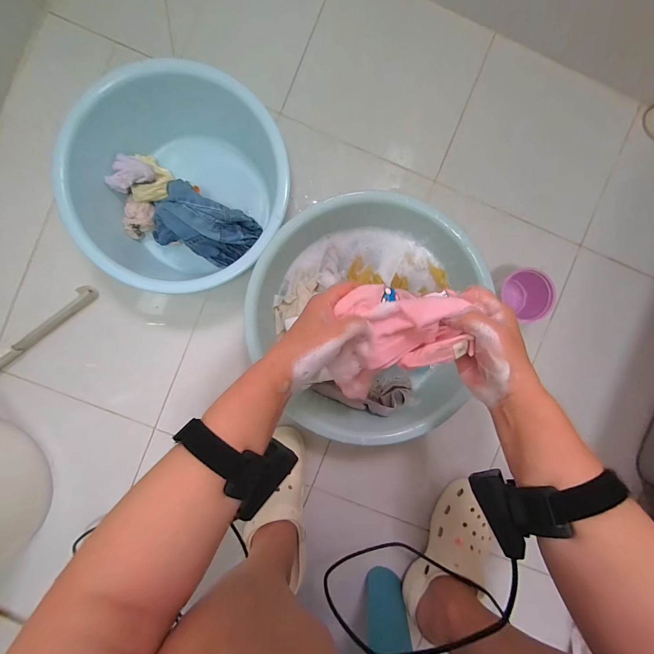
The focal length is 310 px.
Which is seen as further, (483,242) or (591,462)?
(483,242)

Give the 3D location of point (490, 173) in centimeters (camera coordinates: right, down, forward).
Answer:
(30.2, -28.2, 57.4)

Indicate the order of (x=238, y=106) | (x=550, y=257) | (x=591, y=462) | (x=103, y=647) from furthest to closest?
(x=550, y=257) > (x=238, y=106) > (x=591, y=462) > (x=103, y=647)

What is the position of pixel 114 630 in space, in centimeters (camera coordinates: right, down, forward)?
(-12.0, 17.1, 17.6)

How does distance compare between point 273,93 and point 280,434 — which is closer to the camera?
point 280,434

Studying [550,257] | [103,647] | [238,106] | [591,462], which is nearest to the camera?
[103,647]

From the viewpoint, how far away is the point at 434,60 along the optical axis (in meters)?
0.560

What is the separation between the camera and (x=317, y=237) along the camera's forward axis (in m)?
0.489

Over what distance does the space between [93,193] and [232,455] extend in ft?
1.519

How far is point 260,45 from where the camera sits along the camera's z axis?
0.615m

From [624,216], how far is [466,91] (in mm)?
383

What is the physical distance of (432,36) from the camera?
0.555 metres

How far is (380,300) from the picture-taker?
12.28 inches

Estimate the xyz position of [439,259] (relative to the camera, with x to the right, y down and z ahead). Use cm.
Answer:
(17.8, -10.6, 49.3)

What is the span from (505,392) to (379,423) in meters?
0.216

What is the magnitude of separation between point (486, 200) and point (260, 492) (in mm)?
598

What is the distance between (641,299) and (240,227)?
2.439 feet

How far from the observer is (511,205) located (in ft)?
1.886

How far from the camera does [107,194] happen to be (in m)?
0.487

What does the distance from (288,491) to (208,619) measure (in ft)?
0.979

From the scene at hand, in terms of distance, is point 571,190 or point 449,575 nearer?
point 449,575

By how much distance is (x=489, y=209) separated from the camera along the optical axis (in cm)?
57.3

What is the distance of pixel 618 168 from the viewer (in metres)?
0.578
